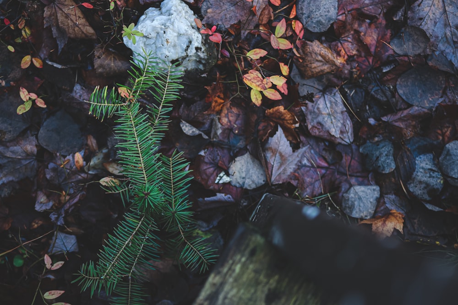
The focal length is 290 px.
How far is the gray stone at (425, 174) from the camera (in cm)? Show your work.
Edges: (426, 153), (426, 200)
Physical size ≈ 33.5 cm
Size in pixels = 200 - 153 = 47 px
Depth = focal length * physical size / size in pixels = 290 * 33.5 / 47 = 206.7 cm
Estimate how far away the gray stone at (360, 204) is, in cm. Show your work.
Edges: (341, 202), (377, 202)
Physical size ≈ 25.9 cm
Size in pixels = 377 - 341 = 36 px
Depth = focal length * physical size / size in pixels = 290 * 25.9 / 36 = 208.6 cm
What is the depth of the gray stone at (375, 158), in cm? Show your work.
Edges: (359, 150), (394, 150)
Physical size ≈ 25.1 cm
Size in pixels = 394 - 359 = 35 px
Depth = focal length * physical size / size in pixels = 290 * 25.1 / 35 = 208.0 cm
